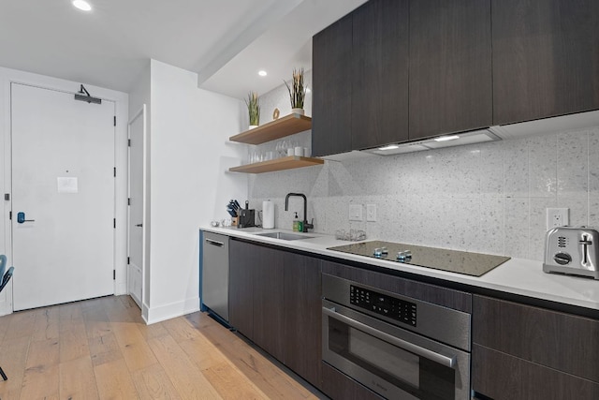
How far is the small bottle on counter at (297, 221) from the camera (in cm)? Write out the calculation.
Endpoints: (295, 211), (296, 232)
Actual size ≈ 19.5 cm
Size in pixels = √((296 - 295)² + (232 - 211)²) = 21 px
Focal length ≈ 280 px
Depth = focal length · actual size / size in pixels = 280 · 19.5 / 21 = 260.0 cm
